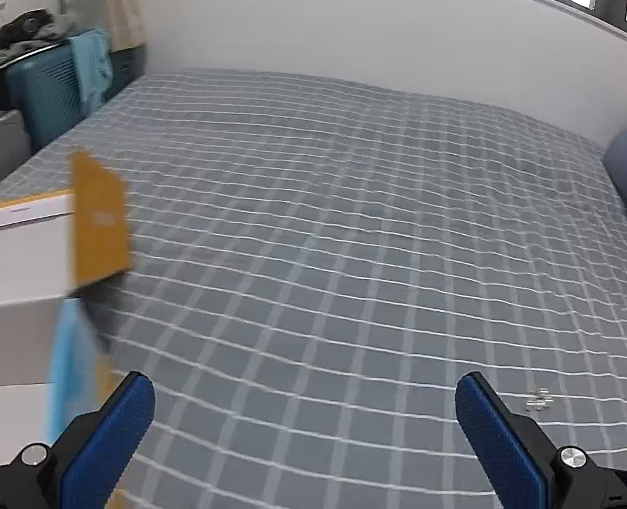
Prompt: What depth does the camera see the spot at pixel x=438, y=184 at? I need it in centimetres. A rough figure will do. Tell me briefly.
Response: 69 centimetres.

Prompt: is there a grey checked bedsheet here
(yes/no)
Response: yes

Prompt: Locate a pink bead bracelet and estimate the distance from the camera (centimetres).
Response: There isn't a pink bead bracelet in this view.

